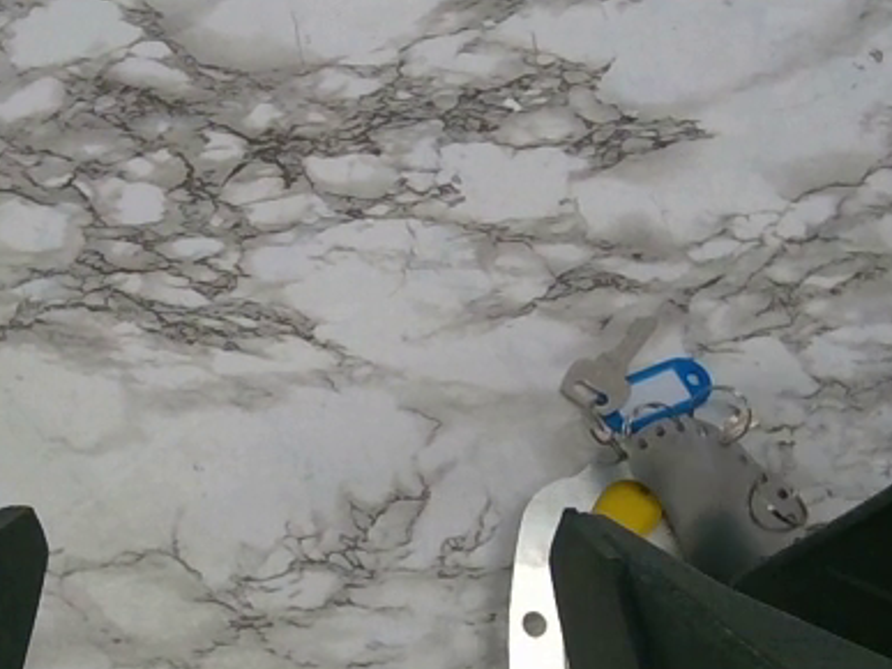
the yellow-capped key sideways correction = 119 mm to the right.
